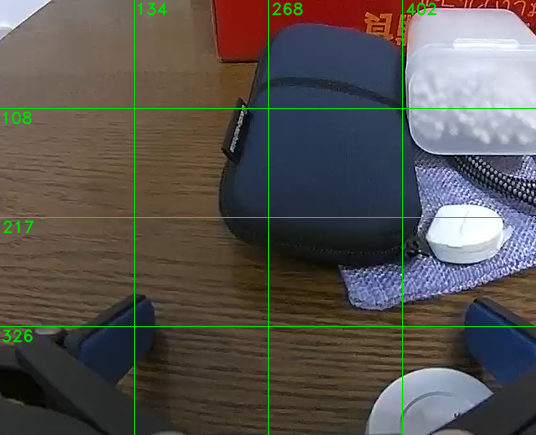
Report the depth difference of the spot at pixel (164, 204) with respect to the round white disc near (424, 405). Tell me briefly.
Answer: About 73 mm further away.
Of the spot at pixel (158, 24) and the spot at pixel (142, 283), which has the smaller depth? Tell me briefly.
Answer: It looks like the spot at pixel (142, 283) is nearer.
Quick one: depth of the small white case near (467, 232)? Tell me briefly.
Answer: 161 mm from the camera.
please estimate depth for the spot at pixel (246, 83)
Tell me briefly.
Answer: 271 mm.
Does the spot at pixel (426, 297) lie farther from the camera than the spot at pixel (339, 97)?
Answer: nope
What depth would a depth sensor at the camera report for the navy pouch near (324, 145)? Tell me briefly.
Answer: It's 172 mm away.
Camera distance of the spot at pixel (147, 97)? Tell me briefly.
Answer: Roughly 266 mm.
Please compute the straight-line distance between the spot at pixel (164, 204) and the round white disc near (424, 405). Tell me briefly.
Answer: My estimate is 130 mm.
